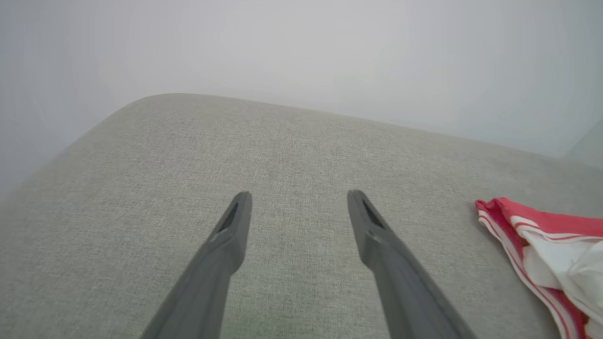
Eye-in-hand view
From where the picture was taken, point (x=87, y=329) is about 5.6 in away.
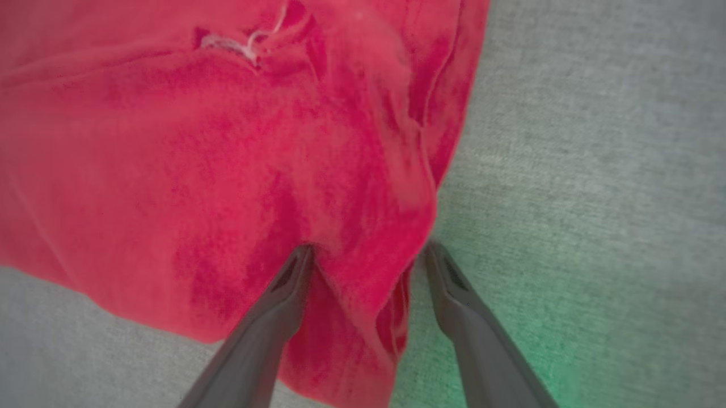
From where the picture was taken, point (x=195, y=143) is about 4.2 in away.
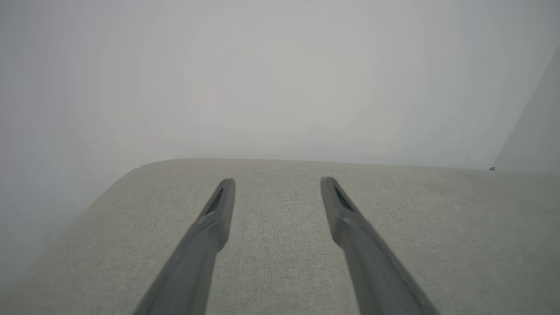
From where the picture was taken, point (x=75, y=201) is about 23.4 in away.
